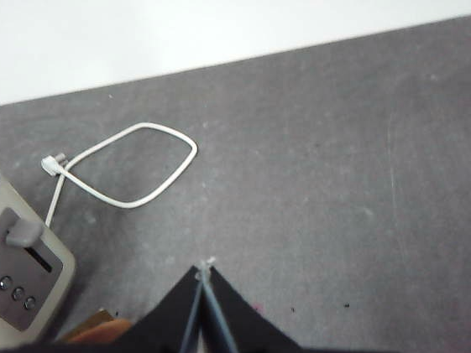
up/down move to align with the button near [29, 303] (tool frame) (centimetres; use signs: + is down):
16
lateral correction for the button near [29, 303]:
left
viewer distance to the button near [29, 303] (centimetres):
38
